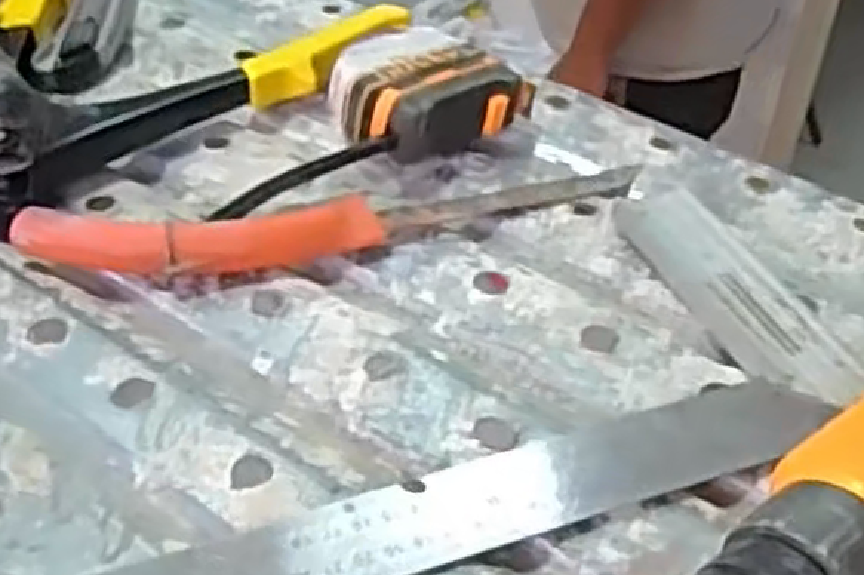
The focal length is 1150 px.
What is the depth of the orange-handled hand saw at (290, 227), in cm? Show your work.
Edge pixels: (7, 239), (626, 192)
Physical size ≈ 25.8 cm
Apparent size = √((626 - 7)² + (239 - 192)²) = 621 px
Distance from the camera = focal length · physical size / apparent size = 1150 · 25.8 / 621 = 47.8 cm
